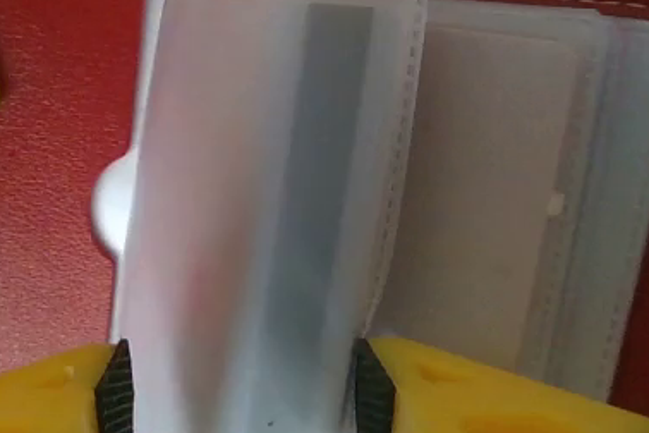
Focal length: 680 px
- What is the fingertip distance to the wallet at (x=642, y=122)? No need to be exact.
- 6 centimetres
